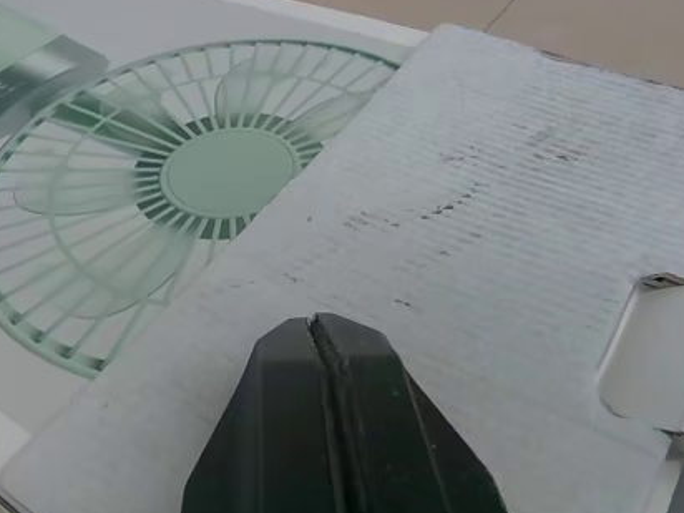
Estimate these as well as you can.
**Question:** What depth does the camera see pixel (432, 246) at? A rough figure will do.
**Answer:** 118 mm

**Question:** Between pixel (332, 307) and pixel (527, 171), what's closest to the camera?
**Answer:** pixel (332, 307)

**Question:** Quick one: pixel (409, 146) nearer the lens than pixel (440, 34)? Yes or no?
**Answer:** yes

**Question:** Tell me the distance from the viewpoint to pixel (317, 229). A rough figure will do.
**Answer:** 120 mm

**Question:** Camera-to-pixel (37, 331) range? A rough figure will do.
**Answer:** 104 mm

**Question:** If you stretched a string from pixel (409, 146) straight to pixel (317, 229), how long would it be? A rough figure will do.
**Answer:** 31 mm

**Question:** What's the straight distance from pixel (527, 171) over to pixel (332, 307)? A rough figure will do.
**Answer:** 51 mm

